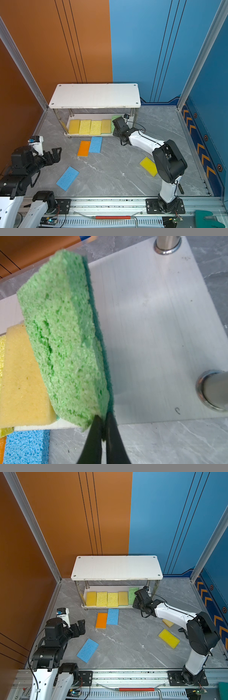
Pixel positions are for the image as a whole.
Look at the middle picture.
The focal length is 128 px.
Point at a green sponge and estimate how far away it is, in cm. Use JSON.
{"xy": [64, 338], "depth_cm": 8.4}
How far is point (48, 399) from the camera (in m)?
0.13
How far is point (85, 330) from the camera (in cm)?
7.6
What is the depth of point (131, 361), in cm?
13.5
